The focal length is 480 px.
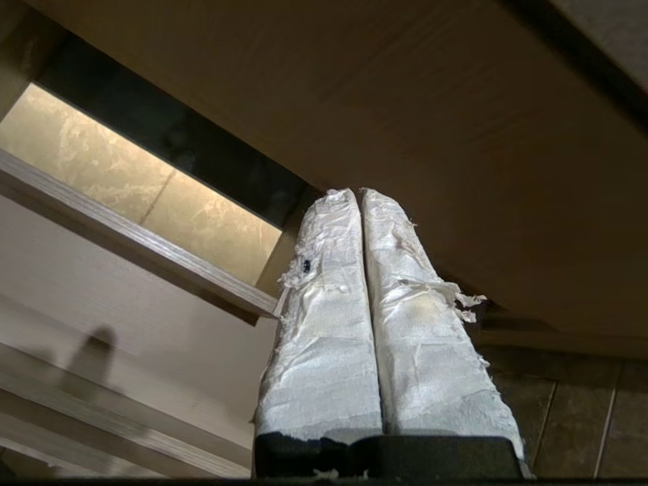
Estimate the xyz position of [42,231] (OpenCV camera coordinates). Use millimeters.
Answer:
(-329, -13, 549)

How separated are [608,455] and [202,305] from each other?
1.718ft

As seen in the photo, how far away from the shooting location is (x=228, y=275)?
54.2 cm

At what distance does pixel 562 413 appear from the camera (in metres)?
0.632

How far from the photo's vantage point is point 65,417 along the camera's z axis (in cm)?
46.0

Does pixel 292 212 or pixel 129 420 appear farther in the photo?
pixel 292 212

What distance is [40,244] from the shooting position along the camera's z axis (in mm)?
546

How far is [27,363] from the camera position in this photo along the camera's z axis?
0.522 meters

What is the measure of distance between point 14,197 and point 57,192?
0.302 feet

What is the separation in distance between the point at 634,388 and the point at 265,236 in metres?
0.507

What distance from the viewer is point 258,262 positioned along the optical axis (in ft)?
2.203

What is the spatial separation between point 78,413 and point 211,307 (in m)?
0.198

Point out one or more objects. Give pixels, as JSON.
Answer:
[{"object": "cut-out", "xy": [84, 214]}]

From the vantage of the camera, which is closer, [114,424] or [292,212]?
[114,424]

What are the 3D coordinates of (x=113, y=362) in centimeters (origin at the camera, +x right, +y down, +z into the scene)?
(-25.3, 14.4, 57.1)

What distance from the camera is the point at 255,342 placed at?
642 mm

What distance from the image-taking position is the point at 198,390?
609 millimetres
